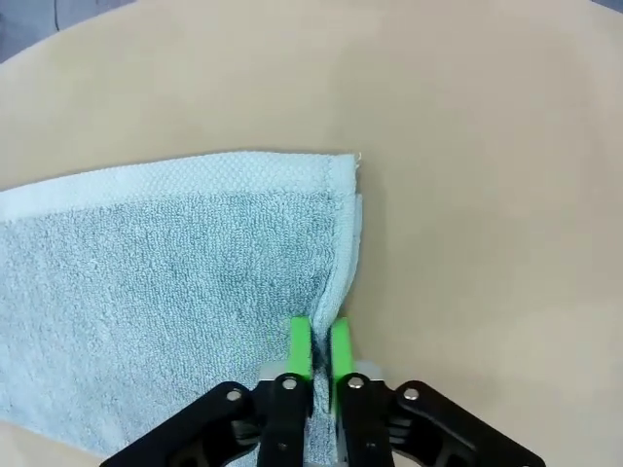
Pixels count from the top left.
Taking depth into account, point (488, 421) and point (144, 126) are 23.3 centimetres apart.
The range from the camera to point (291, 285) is 14.9 centimetres.
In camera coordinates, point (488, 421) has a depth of 16.1 centimetres.
